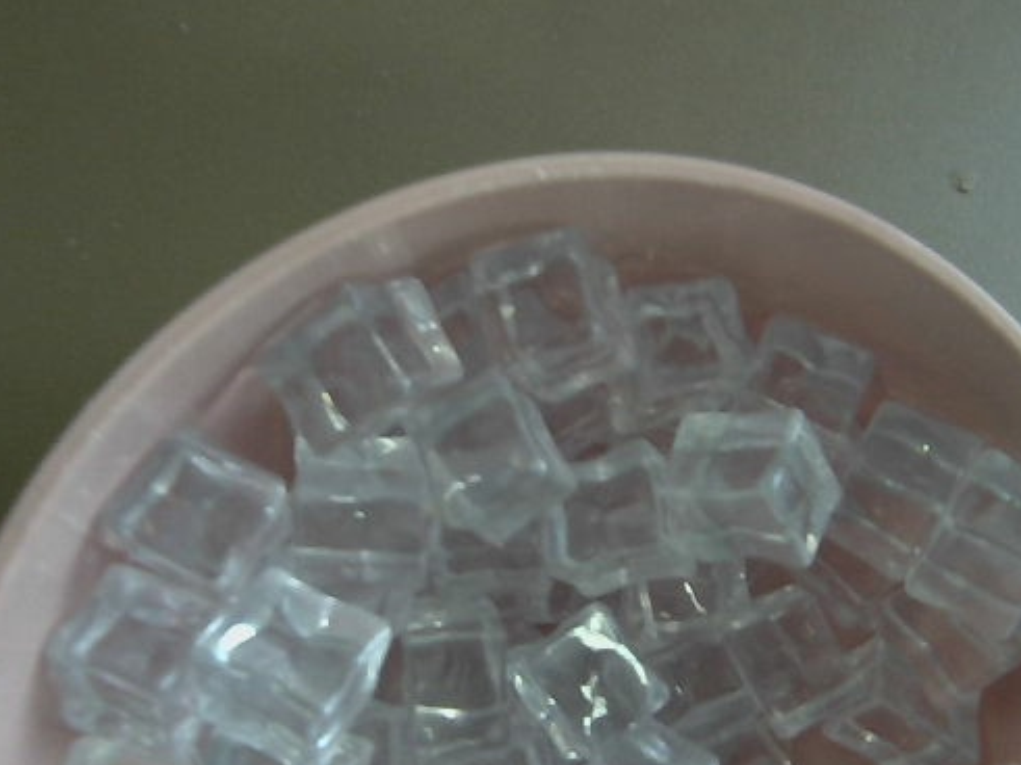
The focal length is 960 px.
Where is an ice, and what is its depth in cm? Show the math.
Pixel: (196, 514)
Edge pixels: (128, 480), (265, 549)
Span in pixels = sqrt((265 - 128)^2 + (549 - 480)^2) = 153 px
Actual span ≈ 2.4 cm
Distance from the camera = focal length * actual span / span in pixels = 960 * 2.4 / 153 = 15.1 cm
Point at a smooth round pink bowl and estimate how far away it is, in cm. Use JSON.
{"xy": [805, 254], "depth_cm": 16.8}
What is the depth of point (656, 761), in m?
0.188
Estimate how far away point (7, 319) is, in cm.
21.0
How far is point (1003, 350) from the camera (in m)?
0.166
